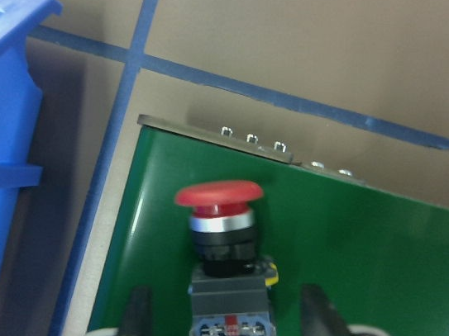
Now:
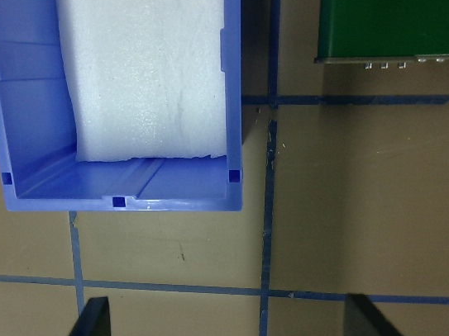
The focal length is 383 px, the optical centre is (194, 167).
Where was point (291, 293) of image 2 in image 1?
out of view
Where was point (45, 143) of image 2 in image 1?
out of view
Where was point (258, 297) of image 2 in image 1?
out of view
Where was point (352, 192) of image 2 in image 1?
out of view
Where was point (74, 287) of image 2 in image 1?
out of view
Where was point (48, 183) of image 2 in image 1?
out of view
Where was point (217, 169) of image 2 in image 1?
out of view
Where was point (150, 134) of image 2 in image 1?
out of view
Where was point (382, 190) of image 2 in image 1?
out of view
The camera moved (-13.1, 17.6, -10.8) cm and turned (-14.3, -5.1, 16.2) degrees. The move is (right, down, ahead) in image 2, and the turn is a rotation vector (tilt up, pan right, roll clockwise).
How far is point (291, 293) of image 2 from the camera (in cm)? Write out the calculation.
Match in image 1: out of view, so can't triangulate
Depth by eye ≈ 47.2 cm
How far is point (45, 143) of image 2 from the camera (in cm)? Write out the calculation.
Match in image 1: out of view, so can't triangulate
Depth by eye ≈ 36.9 cm
